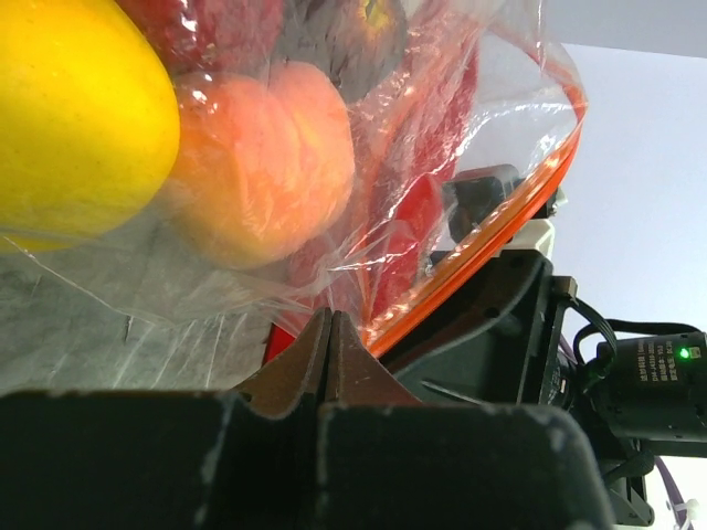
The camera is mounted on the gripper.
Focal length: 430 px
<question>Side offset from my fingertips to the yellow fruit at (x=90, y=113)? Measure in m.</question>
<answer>0.044 meters left</answer>
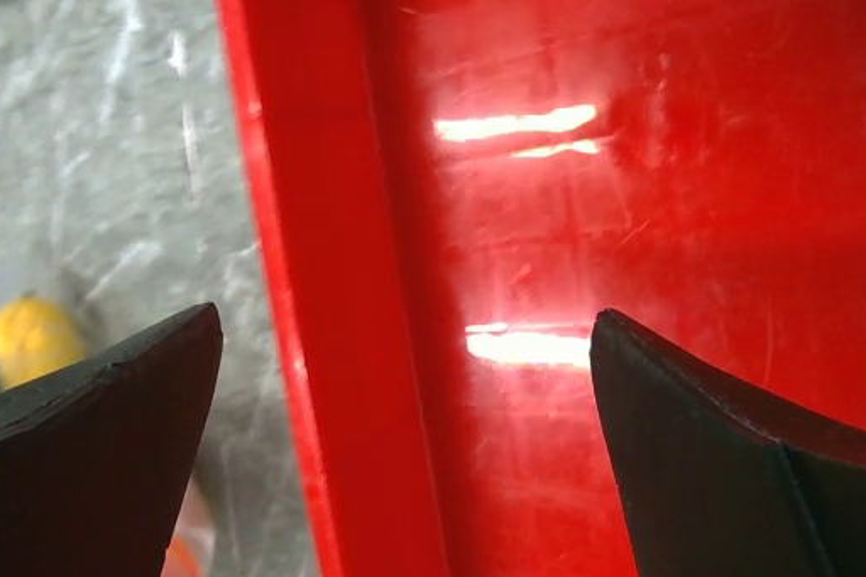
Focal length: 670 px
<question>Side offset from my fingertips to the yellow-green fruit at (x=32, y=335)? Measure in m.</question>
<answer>0.233 meters left</answer>
